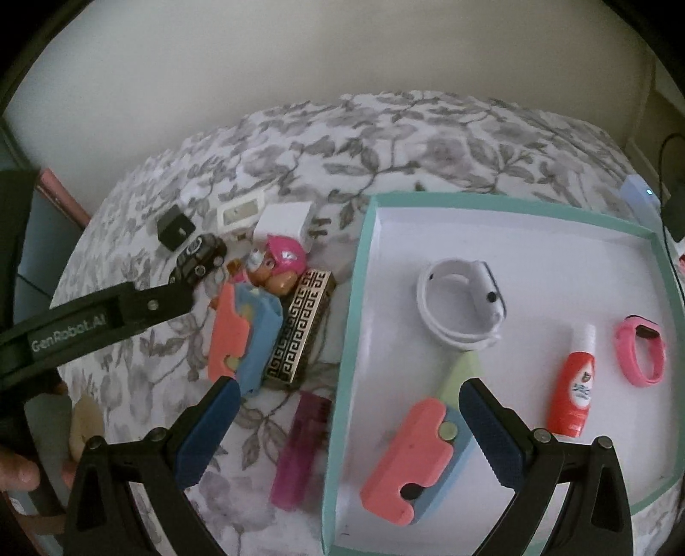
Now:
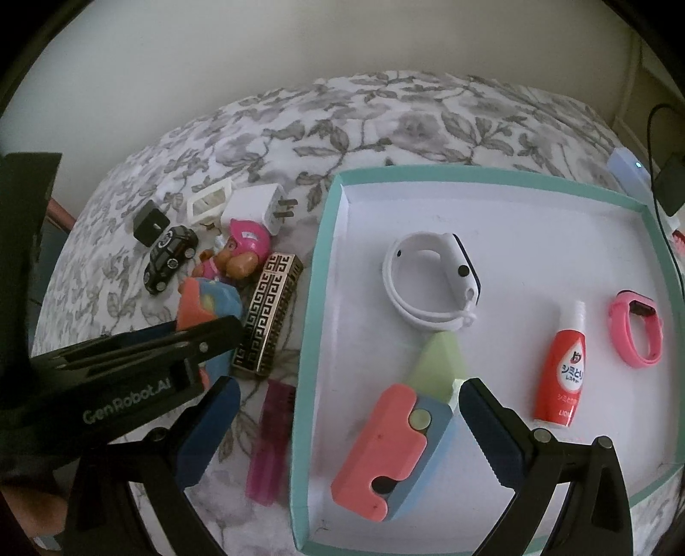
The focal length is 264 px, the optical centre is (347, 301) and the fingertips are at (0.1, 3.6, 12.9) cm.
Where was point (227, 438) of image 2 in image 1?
[252, 445]
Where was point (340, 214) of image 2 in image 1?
[374, 236]
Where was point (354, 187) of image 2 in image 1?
[387, 210]
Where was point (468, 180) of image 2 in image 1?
[495, 209]
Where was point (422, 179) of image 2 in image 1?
[452, 206]
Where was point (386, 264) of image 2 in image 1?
[420, 287]
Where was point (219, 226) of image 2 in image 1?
[251, 237]
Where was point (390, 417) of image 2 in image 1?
[420, 429]
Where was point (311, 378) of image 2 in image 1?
[347, 391]
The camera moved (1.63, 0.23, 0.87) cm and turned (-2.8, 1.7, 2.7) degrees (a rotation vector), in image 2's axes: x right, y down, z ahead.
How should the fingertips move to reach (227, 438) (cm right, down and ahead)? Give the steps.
Match in image 1: (252, 445)
Lens distortion: too large to triangulate
Depth by eye: about 14.5 cm
Right of the camera: about -7.9 cm
Down from the camera: about 9.1 cm
Offset = (right, down, depth) - fingertips = (-7.9, 9.1, 14.5) - (0.1, 3.6, 12.9) = (-8.0, 5.5, 1.6) cm
Between the fingers? no
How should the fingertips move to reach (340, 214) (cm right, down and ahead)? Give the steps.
Match in image 1: (374, 236)
Lens distortion: small
Without the rotation = (374, 236) rotated by (2.8, -1.7, -2.7) degrees = (363, 221)
Shift in x = 363 - 340 = 23 px
Pixels from centre = 363 - 347 = 16 px
Depth = (focal length * move right - pixels from centre * move ahead) / shift = (264 * 1.63 - 16 * 0.87) / 23 = (430.32 - 13.92) / 23 = 416.4 / 23 = 18.1 cm
Right of the camera: about -0.5 cm
Down from the camera: about -6.2 cm
Offset = (right, down, depth) - fingertips = (-0.5, -6.2, 18.1) - (0.1, 3.6, 12.9) = (-0.6, -9.8, 5.2) cm
Between the fingers? no
